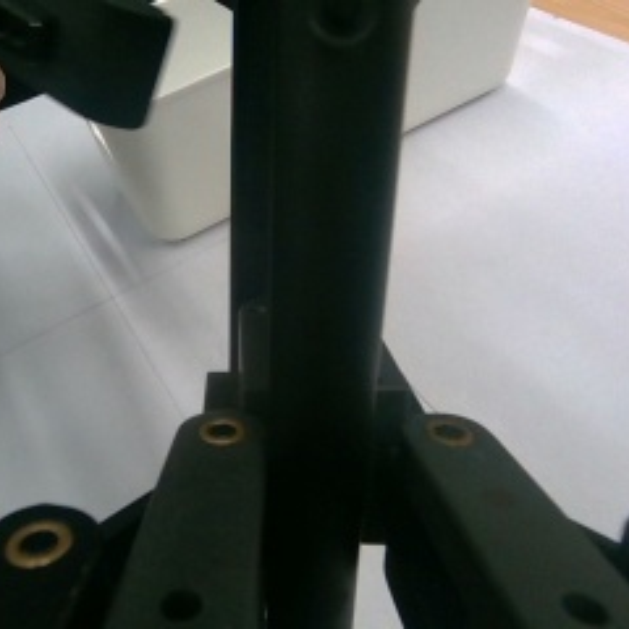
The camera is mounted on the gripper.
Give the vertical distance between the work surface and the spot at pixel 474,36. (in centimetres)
5.1

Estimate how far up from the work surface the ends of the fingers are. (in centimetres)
13.3

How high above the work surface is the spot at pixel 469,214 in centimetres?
0.0

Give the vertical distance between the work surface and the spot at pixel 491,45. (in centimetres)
4.0

